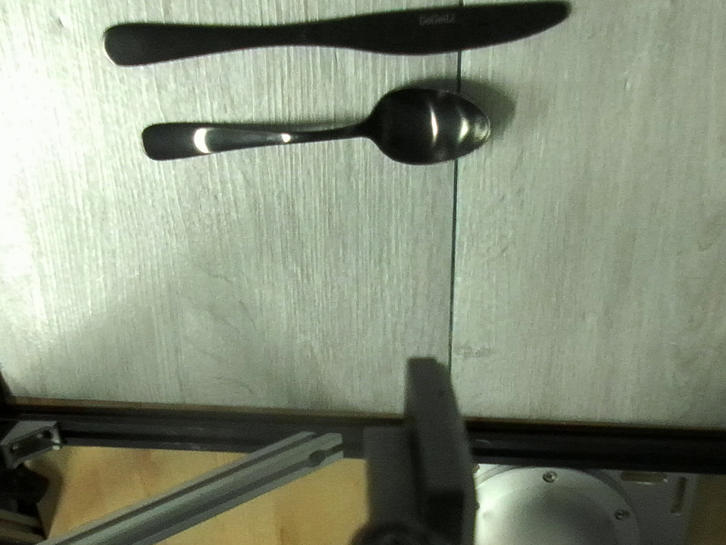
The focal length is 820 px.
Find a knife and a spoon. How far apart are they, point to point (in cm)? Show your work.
Knife: pixel (435, 30), depth ≈ 41.4 cm
Spoon: pixel (425, 124), depth ≈ 42.3 cm
Offset in the image plane ≈ 4.5 cm
Depth offset = 42.3 - 41.4 = 0.9 cm
Straight-line distance = sqrt(offset in the image plane^2 + depth offset^2) = sqrt(4.5^2 + 0.9^2) = 4.6 cm
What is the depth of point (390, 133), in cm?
43.2
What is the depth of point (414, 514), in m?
0.117
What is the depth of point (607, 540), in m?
0.502
